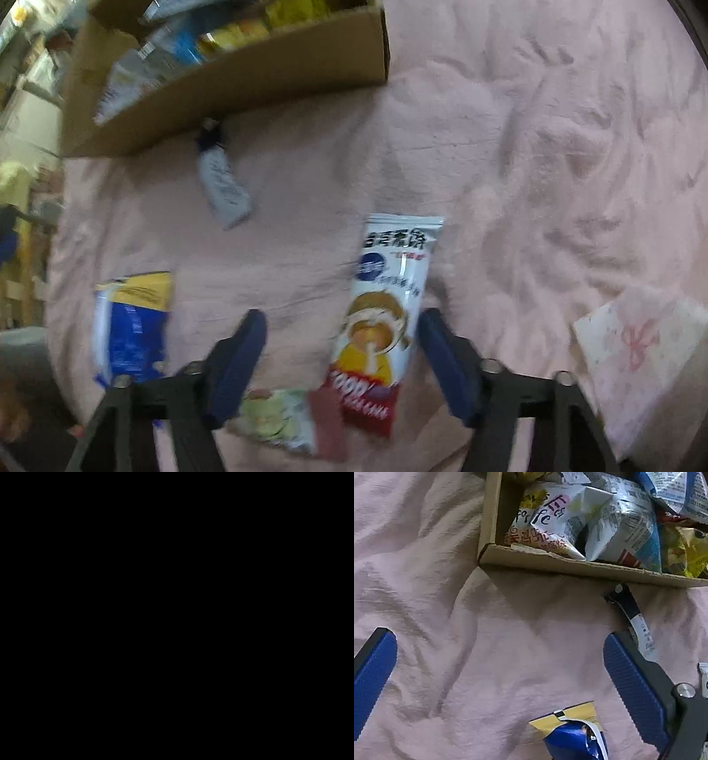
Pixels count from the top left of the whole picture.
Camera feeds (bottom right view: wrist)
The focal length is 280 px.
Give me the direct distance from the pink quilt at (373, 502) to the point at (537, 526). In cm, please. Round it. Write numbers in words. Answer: Eighteen centimetres
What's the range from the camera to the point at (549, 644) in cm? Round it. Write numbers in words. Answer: Twenty-five centimetres
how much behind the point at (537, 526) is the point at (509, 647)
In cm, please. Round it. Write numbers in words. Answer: Three centimetres
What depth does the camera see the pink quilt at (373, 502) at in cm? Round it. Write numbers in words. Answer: Twenty-three centimetres
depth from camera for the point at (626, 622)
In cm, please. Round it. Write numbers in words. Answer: Twenty-seven centimetres
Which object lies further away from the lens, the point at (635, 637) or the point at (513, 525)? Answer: The point at (635, 637)
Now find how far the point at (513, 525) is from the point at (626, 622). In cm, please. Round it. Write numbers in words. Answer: Fifteen centimetres
